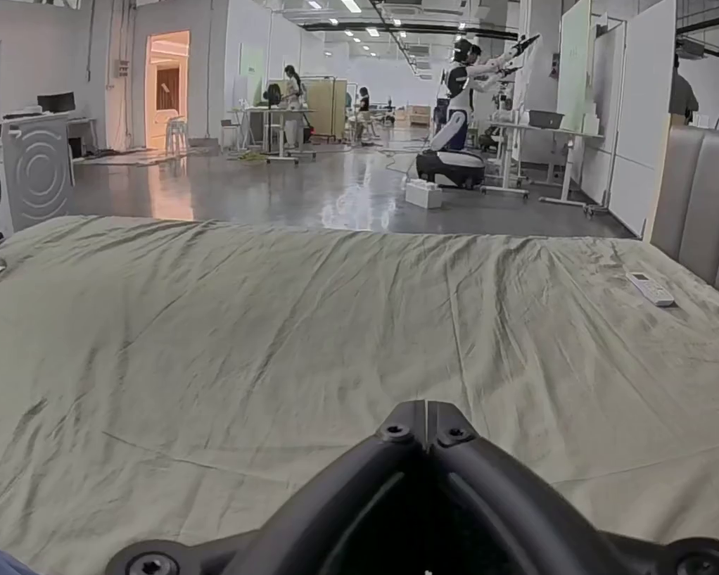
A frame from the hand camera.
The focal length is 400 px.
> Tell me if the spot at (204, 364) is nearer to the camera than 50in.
yes
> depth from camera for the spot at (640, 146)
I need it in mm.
Roughly 2252mm from the viewpoint.
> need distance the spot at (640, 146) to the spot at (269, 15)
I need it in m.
Around 6.952m, point to point.
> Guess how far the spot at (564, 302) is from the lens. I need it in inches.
It's about 25.6in away.
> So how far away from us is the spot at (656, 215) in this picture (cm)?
87.1cm, roughly.
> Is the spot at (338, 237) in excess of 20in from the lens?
yes
